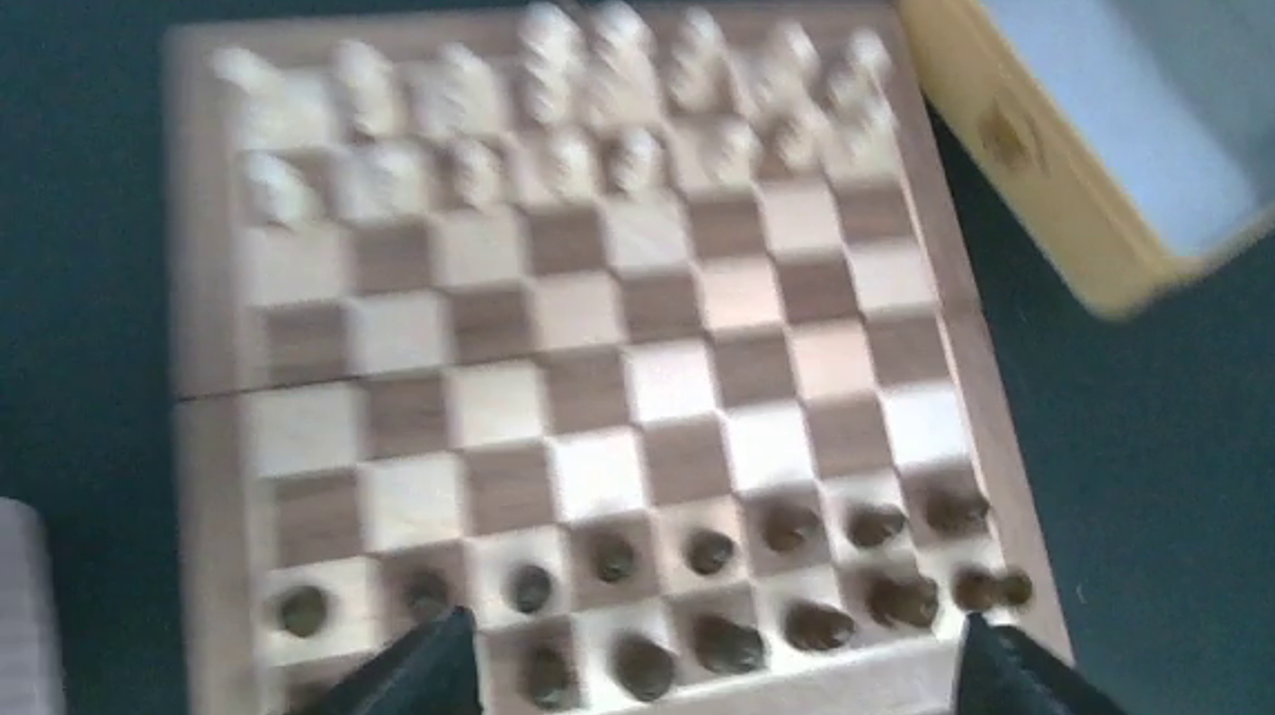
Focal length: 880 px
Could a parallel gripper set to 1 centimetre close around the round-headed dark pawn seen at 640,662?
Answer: no
